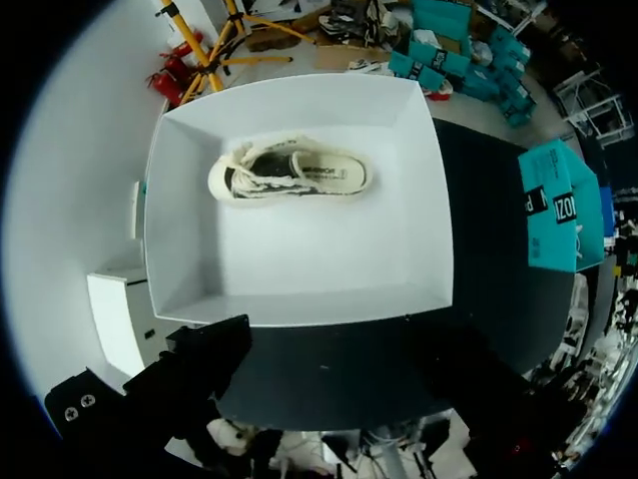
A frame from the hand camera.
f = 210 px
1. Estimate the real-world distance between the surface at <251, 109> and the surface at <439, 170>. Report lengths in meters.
0.274 m
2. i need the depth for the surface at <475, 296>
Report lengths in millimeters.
334 mm
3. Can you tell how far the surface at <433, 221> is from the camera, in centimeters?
24.1 cm
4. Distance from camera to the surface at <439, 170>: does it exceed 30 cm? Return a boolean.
False
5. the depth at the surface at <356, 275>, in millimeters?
337 mm
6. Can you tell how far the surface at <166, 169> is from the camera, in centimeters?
24.0 cm
